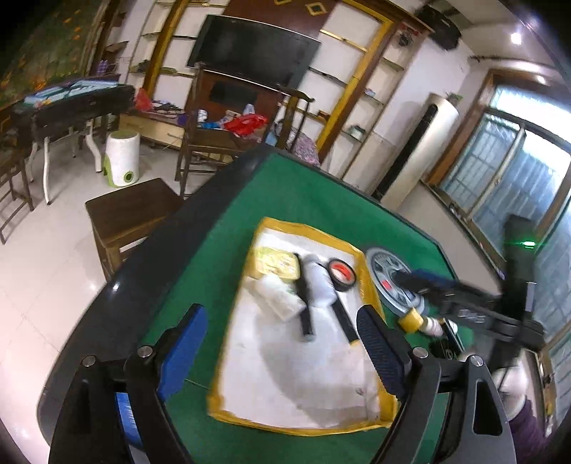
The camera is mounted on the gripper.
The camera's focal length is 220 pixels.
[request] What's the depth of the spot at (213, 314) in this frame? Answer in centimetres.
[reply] 22.3 centimetres
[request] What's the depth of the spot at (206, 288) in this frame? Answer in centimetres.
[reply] 24.3 centimetres
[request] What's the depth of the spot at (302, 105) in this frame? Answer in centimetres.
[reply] 188.3 centimetres
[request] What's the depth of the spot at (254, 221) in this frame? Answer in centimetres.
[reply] 37.4 centimetres
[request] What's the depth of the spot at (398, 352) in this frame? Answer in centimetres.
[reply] 7.2 centimetres
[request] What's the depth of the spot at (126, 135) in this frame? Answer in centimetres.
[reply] 113.0 centimetres
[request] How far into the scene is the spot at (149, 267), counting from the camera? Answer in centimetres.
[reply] 22.1 centimetres
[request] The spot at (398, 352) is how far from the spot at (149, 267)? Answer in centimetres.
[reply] 25.1 centimetres
